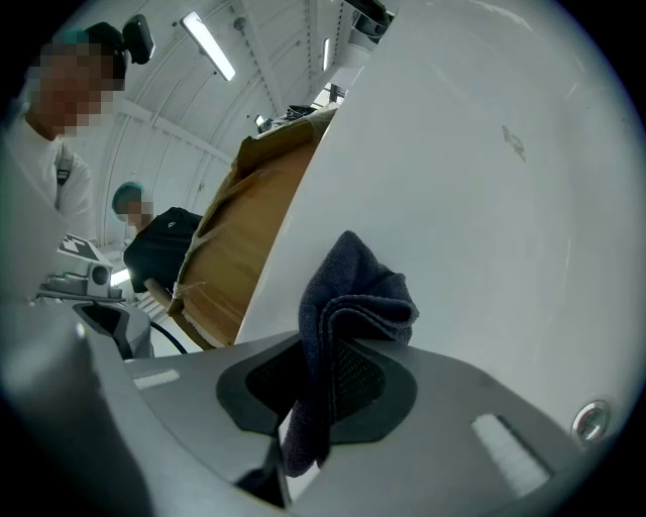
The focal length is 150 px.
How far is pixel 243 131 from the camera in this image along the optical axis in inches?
102.77

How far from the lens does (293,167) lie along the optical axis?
190 mm

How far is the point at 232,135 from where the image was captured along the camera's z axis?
7.865 feet

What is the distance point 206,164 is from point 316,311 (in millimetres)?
3534

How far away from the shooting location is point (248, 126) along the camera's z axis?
2638mm

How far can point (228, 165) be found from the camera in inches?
111.34

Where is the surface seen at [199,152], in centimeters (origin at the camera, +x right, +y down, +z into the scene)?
(-214.2, -176.7, 190.2)

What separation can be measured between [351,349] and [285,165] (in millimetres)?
222

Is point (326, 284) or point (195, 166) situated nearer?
point (326, 284)

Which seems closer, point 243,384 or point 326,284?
point 243,384

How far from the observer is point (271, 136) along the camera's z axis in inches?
6.67

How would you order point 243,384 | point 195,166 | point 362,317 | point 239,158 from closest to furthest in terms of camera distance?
point 243,384 < point 362,317 < point 239,158 < point 195,166

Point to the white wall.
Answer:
[486, 201]

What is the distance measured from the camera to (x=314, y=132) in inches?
6.92

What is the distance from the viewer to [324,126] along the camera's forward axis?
169mm

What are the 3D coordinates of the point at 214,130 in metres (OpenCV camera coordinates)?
(-1.928, -2.207, 1.902)

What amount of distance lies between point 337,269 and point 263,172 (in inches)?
7.25

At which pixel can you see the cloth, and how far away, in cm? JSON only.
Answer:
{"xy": [338, 324], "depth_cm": 8.6}

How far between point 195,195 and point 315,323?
3.62 m
